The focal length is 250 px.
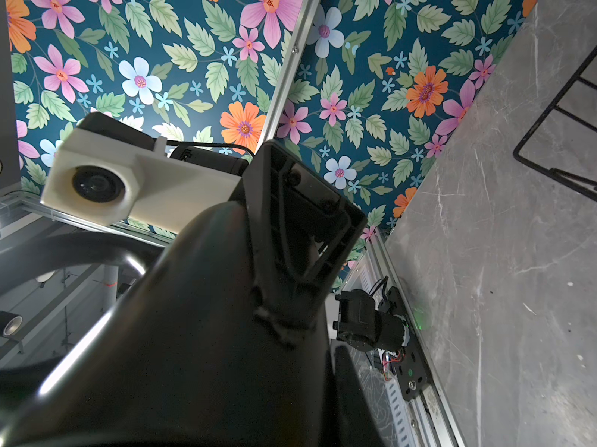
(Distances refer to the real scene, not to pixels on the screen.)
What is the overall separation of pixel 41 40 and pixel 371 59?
0.710 metres

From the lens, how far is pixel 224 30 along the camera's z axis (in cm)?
54.2

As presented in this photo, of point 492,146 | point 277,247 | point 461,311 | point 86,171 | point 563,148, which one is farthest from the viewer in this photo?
point 492,146

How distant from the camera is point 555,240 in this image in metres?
0.279

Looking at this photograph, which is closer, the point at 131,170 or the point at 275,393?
the point at 275,393

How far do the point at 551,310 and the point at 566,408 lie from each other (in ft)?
0.295

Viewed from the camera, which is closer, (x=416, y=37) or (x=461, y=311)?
(x=461, y=311)

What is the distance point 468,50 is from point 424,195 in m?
0.315

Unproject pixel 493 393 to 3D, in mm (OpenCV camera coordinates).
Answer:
(246, 202, 302)

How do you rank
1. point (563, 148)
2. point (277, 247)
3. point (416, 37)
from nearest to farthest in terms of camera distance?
point (277, 247)
point (563, 148)
point (416, 37)

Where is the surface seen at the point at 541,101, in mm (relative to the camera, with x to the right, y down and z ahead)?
(375, -177, 347)

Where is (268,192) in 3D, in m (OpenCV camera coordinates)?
(-0.011, -0.012, 0.104)

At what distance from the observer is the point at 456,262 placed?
418mm

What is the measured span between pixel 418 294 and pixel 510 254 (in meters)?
0.190

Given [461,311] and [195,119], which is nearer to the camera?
[461,311]

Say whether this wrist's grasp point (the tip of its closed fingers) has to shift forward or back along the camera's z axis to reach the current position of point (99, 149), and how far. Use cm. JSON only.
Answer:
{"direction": "forward", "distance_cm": 2.8}

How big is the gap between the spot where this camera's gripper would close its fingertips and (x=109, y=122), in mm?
149

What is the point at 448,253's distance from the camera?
0.442 meters

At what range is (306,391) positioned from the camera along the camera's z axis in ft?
0.223

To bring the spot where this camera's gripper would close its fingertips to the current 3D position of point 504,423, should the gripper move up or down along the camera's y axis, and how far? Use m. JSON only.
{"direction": "down", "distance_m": 0.175}

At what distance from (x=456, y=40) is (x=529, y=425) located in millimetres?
644

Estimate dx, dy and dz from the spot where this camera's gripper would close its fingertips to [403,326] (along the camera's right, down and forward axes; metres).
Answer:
(0.195, 0.137, 0.377)

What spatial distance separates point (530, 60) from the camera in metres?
0.386

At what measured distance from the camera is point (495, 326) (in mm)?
321

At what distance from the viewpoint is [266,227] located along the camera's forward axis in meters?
0.093

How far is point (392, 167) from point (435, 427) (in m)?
0.520

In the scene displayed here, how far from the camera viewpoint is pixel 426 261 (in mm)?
491
